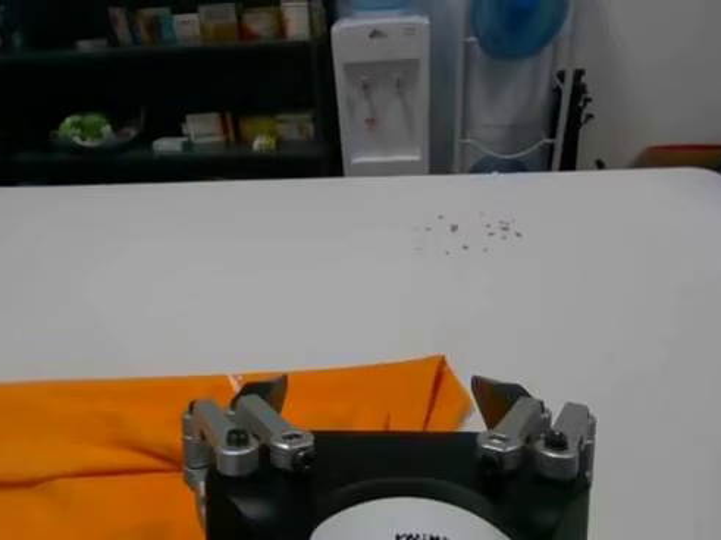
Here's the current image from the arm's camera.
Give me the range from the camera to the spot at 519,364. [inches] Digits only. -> 14.3
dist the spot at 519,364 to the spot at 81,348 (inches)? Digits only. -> 14.5
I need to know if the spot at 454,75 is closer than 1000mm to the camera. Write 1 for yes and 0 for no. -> 0
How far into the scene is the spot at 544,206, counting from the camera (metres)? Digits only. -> 0.569
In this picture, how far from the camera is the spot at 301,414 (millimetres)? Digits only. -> 334
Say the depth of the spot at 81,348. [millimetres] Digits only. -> 416
